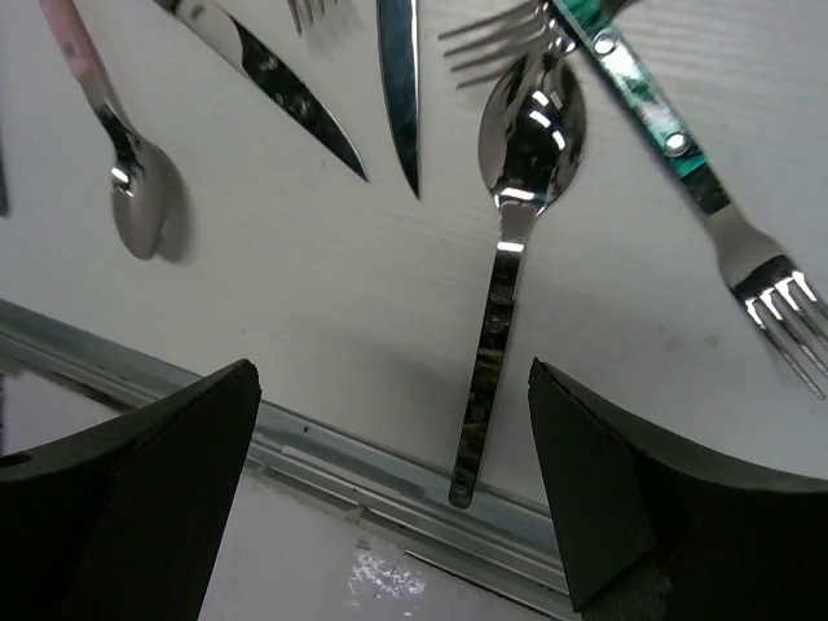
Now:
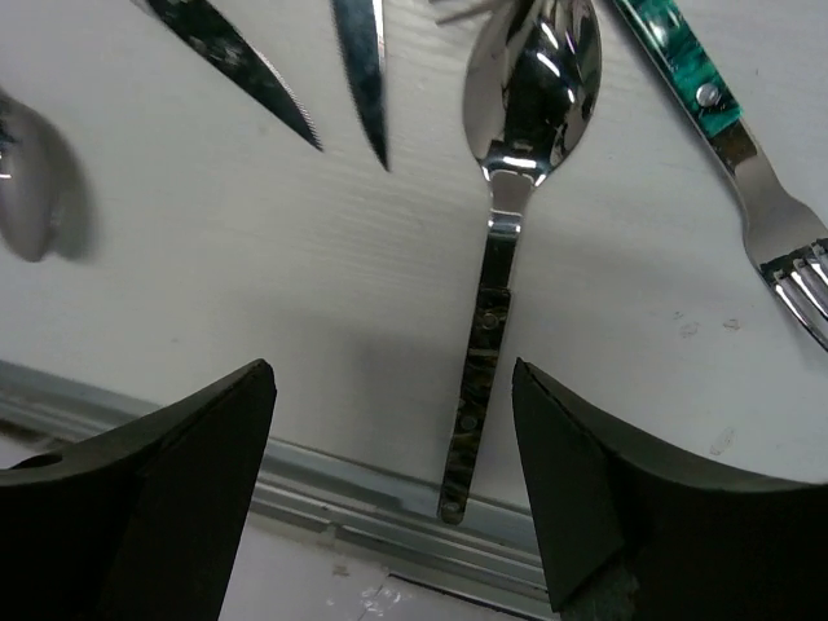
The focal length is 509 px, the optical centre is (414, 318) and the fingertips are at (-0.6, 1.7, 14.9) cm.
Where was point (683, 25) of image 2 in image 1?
[655, 87]
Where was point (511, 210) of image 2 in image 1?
[516, 233]
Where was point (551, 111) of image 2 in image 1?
[539, 155]
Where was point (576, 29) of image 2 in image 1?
[559, 89]
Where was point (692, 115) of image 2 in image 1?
[666, 159]
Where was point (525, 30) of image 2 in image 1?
[523, 90]
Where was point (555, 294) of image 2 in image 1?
[554, 306]
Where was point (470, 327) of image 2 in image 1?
[480, 331]
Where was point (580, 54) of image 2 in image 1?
[564, 109]
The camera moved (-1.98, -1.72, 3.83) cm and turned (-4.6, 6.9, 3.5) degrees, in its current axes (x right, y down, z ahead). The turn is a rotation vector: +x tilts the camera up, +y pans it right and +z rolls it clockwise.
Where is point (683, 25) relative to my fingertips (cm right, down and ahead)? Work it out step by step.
Same point in image 1: (655, 87)
Lens distortion: small
Corrected for the turn = (655, 87) rotated by (4.6, -6.9, -3.5) degrees = (576, 36)
Disparity in x = 576 - 683 = -107 px
Pixels from centre = 576 - 414 = 162 px
Depth = (focal length * move right - pixels from centre * move ahead) / disparity = (509 * (-1.98) - 162 * 3.83) / (-107) = (-1007.82 - 620.46) / (-107) = -1628.28 / (-107) = 15.2 cm
Right of the camera ~ 8.2 cm
Down from the camera ~ -8.9 cm
Offset = (right, down, depth) - fingertips = (8.2, -8.9, 15.2) - (-0.6, 1.7, 14.9) = (8.8, -10.6, 0.3) cm
Is that point where the fingertips would close? no
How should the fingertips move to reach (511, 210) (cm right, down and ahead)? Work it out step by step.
Same point in image 1: (516, 233)
Lens distortion: small
Corrected for the turn = (516, 233) rotated by (4.6, -6.9, -3.5) degrees = (448, 188)
Disparity in x = 448 - 511 = -63 px
Pixels from centre = 448 - 414 = 34 px
Depth = (focal length * move right - pixels from centre * move ahead) / disparity = (509 * (-1.98) - 34 * 3.83) / (-63) = (-1007.82 - 130.22) / (-63) = -1138.04 / (-63) = 18.1 cm
Right of the camera = (x - centre x) * depth / focal length = (511 - 414) * 18.1 / 509 = 3.4 cm
Down from the camera = (y - centre y) * depth / focal length = (210 - 318) * 18.1 / 509 = -3.8 cm
Offset = (right, down, depth) - fingertips = (3.4, -3.8, 18.1) - (-0.6, 1.7, 14.9) = (4.0, -5.5, 3.2) cm
Is that point where the fingertips would close? no
